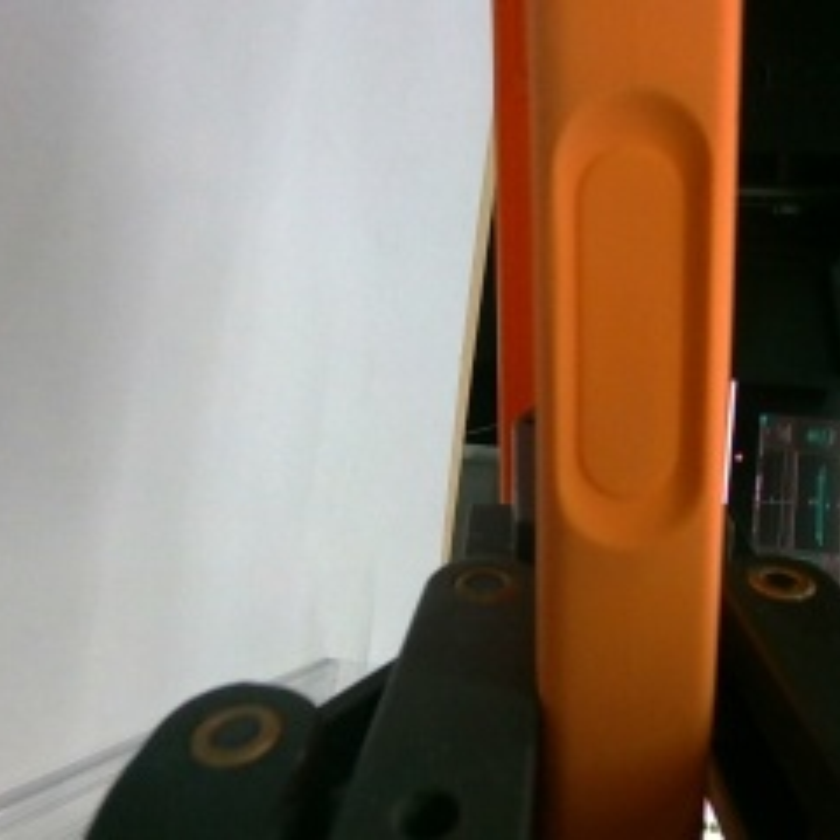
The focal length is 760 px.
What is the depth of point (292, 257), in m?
0.27
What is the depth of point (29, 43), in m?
0.16
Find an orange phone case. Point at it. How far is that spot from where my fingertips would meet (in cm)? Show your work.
Where the fingertips would meet: at (587, 463), depth ≈ 11.2 cm
Orange phone case: at (635, 61), depth ≈ 4.6 cm
Forward = object depth - fingertip depth = 4.6 - 11.2 = -6.6 cm
Right of the fingertips ≈ -0.2 cm
Down from the fingertips ≈ -2.8 cm
Distance = √(forward² + right² + down²) = √((-6.6)² + (-0.2)² + (-2.8)²) = 7.2 cm
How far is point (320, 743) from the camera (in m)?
0.06
